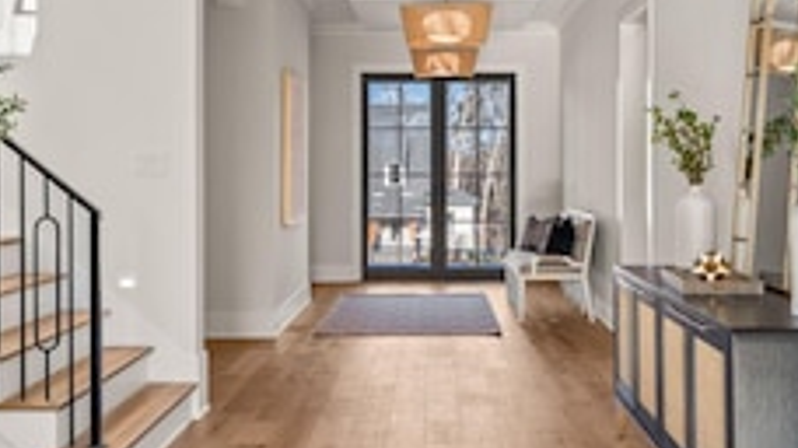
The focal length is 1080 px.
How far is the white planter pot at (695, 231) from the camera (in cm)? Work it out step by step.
Edges: (690, 185), (690, 268)
True size: about 34.5 cm
Size in the image = 268 - 185 = 83 px
Distance = focal length * true size / size in the image = 1080 * 34.5 / 83 = 448.9 cm
